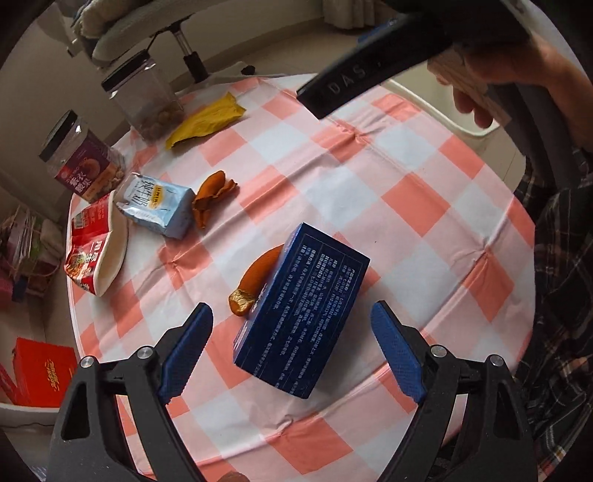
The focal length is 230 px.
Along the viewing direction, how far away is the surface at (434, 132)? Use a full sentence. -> The surface at (434, 132) is at a depth of 224 mm.
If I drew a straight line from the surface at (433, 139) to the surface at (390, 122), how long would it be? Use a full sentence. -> Taking depth into account, the surface at (433, 139) and the surface at (390, 122) are 60 mm apart.
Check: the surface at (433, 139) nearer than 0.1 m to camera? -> No.
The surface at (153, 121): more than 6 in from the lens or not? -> Yes.
